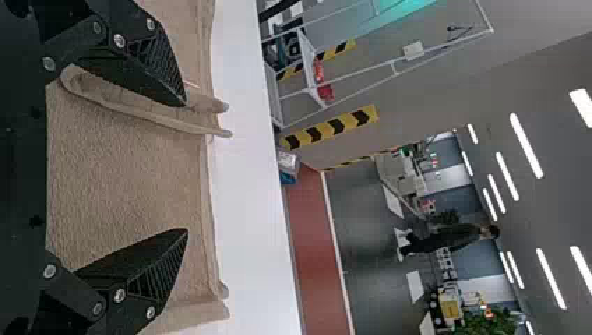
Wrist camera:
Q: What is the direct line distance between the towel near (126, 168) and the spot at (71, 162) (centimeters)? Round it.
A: About 4 cm, straight-line.
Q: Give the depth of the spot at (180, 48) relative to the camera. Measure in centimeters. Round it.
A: 34 cm.
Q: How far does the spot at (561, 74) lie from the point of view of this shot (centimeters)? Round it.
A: The spot at (561, 74) sits about 204 cm away.
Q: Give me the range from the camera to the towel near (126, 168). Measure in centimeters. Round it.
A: It's roughly 24 cm from the lens.
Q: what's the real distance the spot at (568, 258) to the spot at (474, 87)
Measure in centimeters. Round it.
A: Close to 523 cm.
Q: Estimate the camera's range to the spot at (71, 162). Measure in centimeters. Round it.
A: Looks like 20 cm.
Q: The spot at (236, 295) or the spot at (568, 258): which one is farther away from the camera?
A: That's the spot at (568, 258).
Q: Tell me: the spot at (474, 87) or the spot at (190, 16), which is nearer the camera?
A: The nearer one is the spot at (190, 16).
